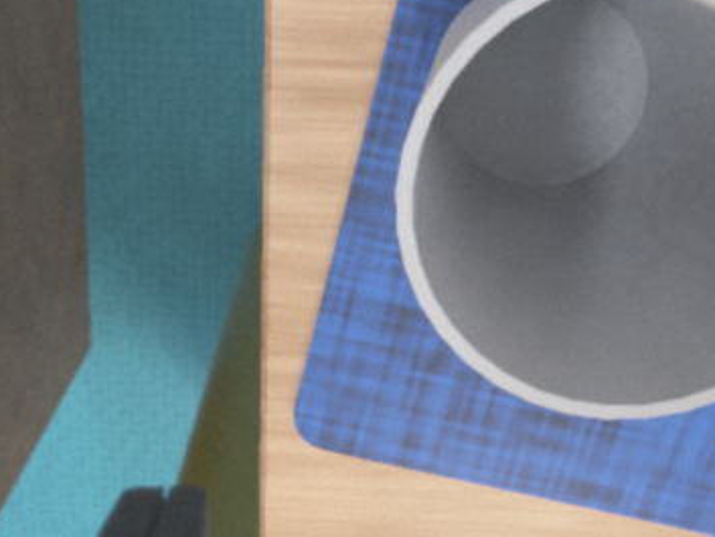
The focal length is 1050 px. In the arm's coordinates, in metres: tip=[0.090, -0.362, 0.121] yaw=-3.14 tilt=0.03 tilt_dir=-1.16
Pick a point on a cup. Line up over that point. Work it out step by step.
Cup: pixel (637, 185)
Spot straight below the gripper: (284, 110)
Error right in the picture ≈ 0.096 m
Error up in the picture ≈ -0.016 m
Picture right, in the arm's axes = (cos(yaw), sin(yaw)) = (cos(-3.14), sin(-3.14)) = (-1.000, -0.002)
Picture up, in the arm's axes = (-sin(yaw), cos(yaw)) = (0.002, -1.000)
Move = error right * picture right + error up * picture up = 0.096 * (-1.000, -0.002) + (-0.016) * (0.002, -1.000) = (-0.096, 0.016) m
New position = tip + move = (0.090, -0.362) + (-0.096, 0.016) = (-0.006, -0.346) m
Length of the move = sqrt((-0.096)^2 + 0.016^2) = 0.097 m
Lined up before the move (within 0.02 m)? 0.097 >= 0.02, so no
